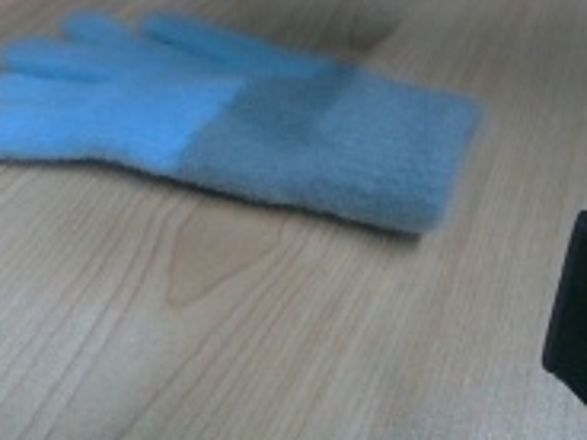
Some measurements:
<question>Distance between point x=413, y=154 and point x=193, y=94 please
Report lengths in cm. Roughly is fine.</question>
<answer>6 centimeters.</answer>
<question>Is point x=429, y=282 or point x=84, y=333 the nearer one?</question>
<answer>Point x=84, y=333.</answer>
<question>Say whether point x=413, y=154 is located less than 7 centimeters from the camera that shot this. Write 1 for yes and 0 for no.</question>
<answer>0</answer>
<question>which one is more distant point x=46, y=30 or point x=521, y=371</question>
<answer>Point x=46, y=30.</answer>
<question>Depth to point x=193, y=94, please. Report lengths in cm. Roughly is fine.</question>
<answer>19 centimeters.</answer>
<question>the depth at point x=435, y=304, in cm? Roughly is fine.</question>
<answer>17 centimeters.</answer>
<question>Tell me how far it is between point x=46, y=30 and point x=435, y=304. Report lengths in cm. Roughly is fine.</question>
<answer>15 centimeters.</answer>
